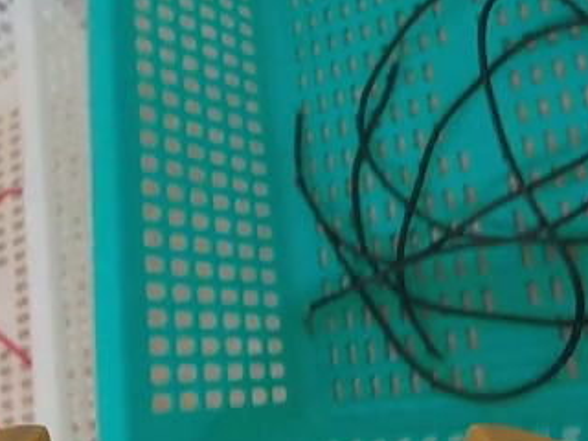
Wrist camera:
what is distance of point (401, 427) to the camera
(Unit: centimetres)
30.7 cm
Pick the nearer of point (0, 180) and point (201, 395).
point (201, 395)
Could you tell me how far apart point (0, 180) and point (311, 96) really are? (Unit: centimetres)
21.6 cm
Is point (206, 59) in excess of 40 cm from the lens? Answer yes or no.
no
how far away is point (311, 96) from the camera in this shot
(Unit: centimetres)
35.9 cm
